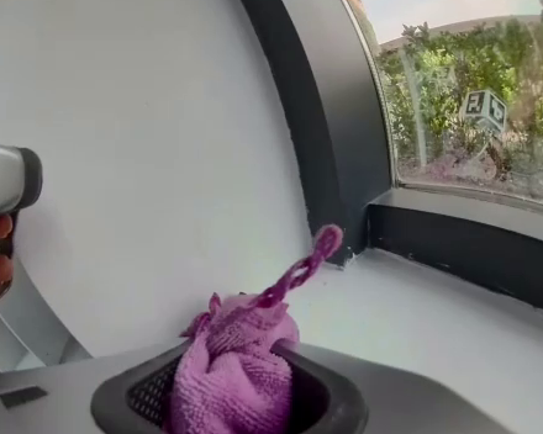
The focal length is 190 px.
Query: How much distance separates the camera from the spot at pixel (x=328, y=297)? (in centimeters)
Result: 15.7
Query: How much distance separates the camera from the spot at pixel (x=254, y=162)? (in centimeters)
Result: 16.0
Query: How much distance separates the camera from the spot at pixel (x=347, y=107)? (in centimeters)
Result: 15.7
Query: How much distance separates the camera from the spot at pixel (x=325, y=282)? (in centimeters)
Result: 17.6
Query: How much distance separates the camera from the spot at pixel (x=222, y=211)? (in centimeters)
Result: 14.8
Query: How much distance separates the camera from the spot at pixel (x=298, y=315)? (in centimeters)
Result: 14.7
